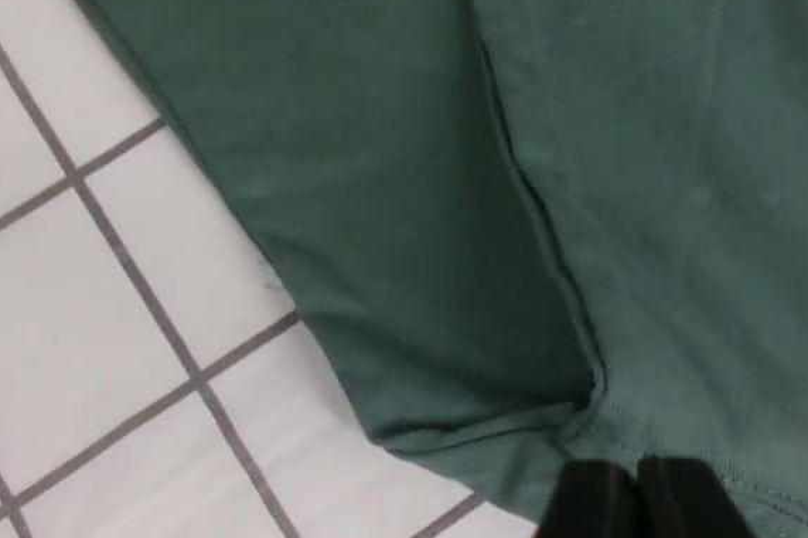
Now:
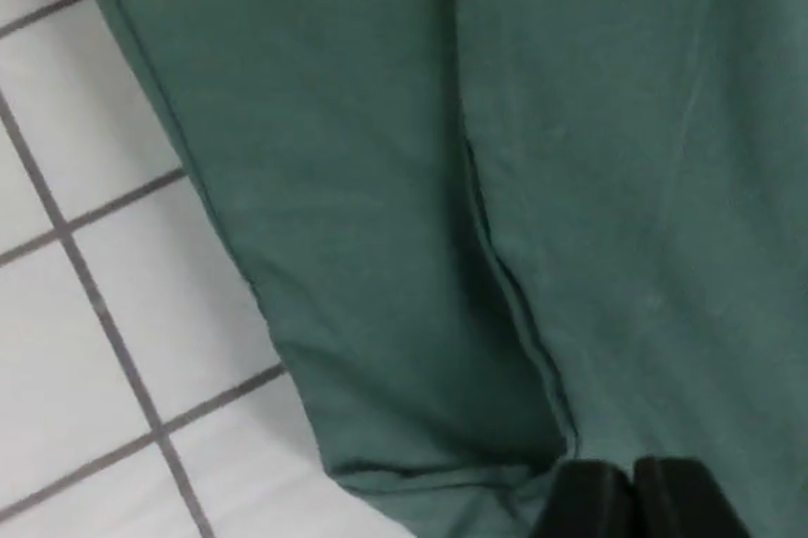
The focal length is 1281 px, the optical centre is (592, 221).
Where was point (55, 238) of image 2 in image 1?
[69, 186]
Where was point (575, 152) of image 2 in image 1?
[606, 41]
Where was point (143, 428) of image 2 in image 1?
[181, 376]
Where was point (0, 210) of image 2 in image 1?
[9, 162]
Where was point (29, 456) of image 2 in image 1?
[68, 416]
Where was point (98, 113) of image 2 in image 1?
[99, 50]
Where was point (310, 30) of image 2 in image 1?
out of view
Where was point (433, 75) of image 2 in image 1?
out of view
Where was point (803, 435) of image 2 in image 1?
out of view
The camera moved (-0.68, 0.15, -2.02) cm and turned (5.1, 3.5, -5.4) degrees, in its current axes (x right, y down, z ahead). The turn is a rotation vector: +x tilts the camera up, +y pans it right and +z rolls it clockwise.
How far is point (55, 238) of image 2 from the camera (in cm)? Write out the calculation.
Same point in image 1: (69, 186)
Lens distortion: small
Without the rotation = (69, 186) rotated by (-5.1, -3.5, 5.4) degrees = (-24, 246)
Parallax in x = -24 - 55 = -79 px
Pixels from centre = -24 - 592 = -616 px
Depth = (focal length * move right - pixels from centre * move ahead) / parallax = (1281 * (-0.68) - (-616) * (-2.02)) / (-79) = (-871.08 - 1244.32) / (-79) = -2115.4 / (-79) = 26.8 cm
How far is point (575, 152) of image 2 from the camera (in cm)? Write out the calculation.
Same point in image 1: (606, 41)
Lens distortion: small
Without the rotation = (606, 41) rotated by (-5.1, -3.5, 5.4) degrees = (539, 154)
Parallax in x = 539 - 575 = -36 px
Pixels from centre = 539 - 592 = -53 px
Depth = (focal length * move right - pixels from centre * move ahead) / parallax = (1281 * (-0.68) - (-53) * (-2.02)) / (-36) = (-871.08 - 107.06) / (-36) = -978.14 / (-36) = 27.2 cm
